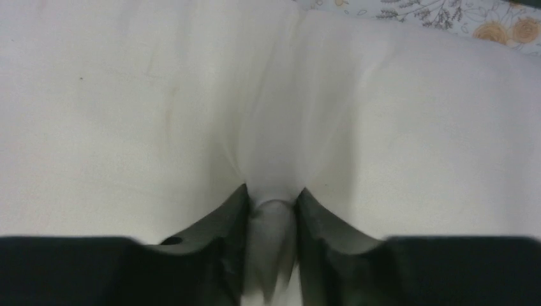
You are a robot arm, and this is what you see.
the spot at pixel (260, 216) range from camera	133 millimeters
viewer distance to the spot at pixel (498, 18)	315 millimeters
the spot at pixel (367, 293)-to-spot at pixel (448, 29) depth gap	278 millimeters
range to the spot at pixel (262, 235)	128 millimeters
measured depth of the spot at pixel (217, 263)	62 millimeters
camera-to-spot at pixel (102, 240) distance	35 millimeters
